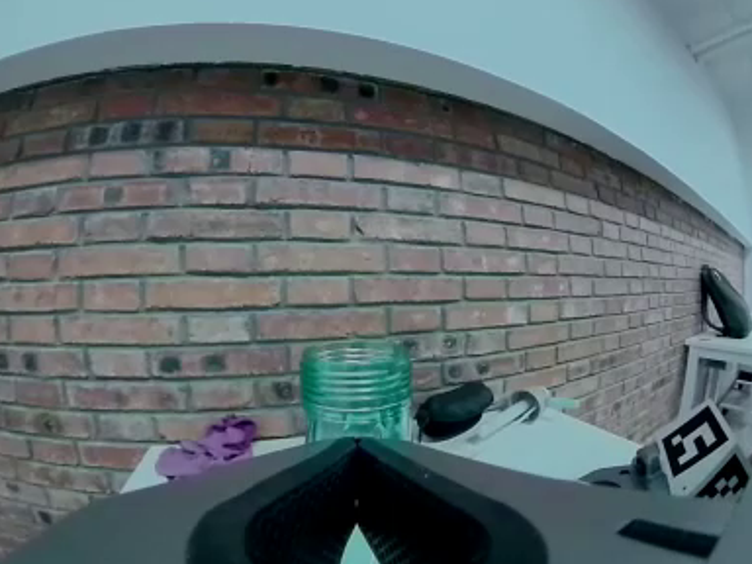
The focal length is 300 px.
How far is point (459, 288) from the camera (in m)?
0.594
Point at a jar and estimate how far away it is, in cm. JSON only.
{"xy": [357, 384], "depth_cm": 14.7}
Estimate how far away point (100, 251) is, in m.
0.415
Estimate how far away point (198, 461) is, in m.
0.376
